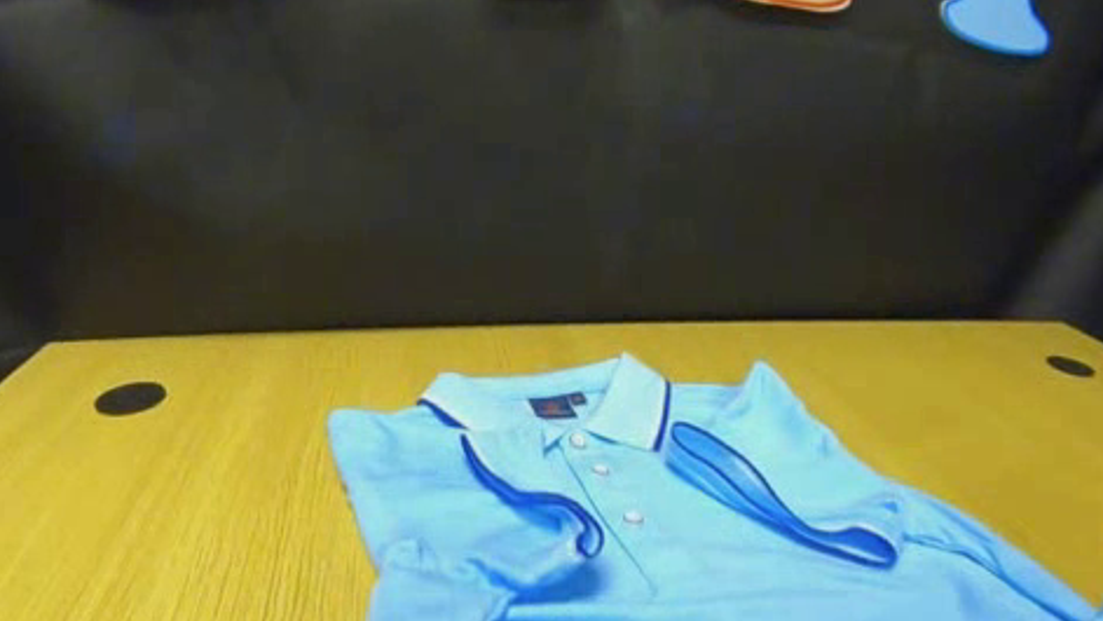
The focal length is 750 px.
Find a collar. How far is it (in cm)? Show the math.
Location: (481, 401)
Opposite edges: (422, 396), (668, 402)
Size in pixels = sqrt((668 - 422)^2 + (402 - 396)^2) = 246 px
Real size ≈ 15.7 cm
Depth = focal length * real size / size in pixels = 750 * 15.7 / 246 = 47.9 cm
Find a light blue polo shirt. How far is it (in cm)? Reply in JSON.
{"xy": [647, 554], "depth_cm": 33.9}
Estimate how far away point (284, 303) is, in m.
0.581
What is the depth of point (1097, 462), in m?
0.423
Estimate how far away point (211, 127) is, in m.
0.496
